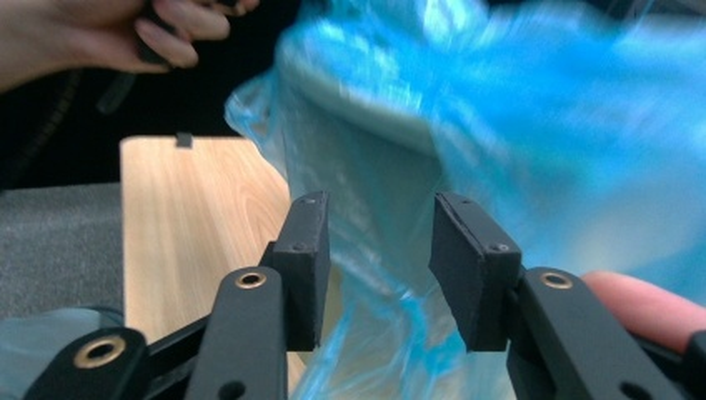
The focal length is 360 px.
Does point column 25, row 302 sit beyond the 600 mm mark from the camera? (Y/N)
Y
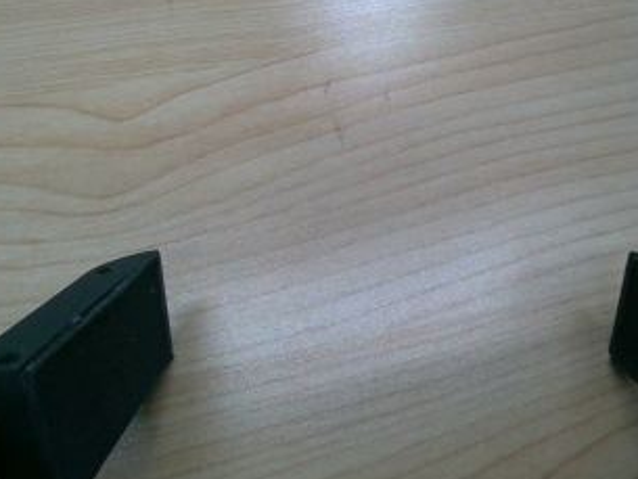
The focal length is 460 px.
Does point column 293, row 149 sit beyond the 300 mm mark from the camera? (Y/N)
N
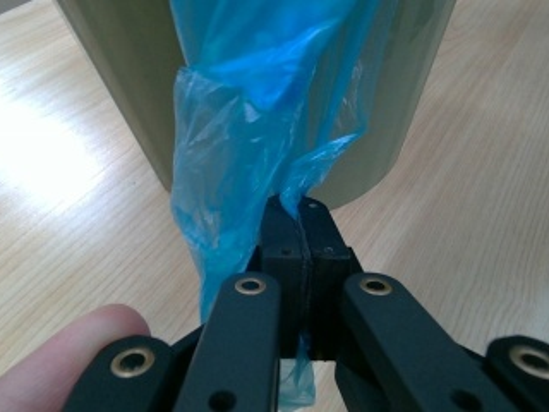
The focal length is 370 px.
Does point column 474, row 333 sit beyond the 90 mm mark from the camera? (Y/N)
Y
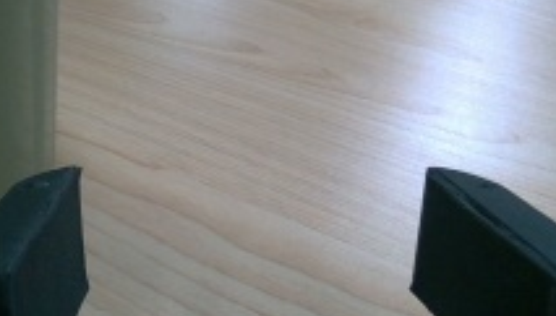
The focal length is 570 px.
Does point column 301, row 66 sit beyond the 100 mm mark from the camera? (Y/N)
Y
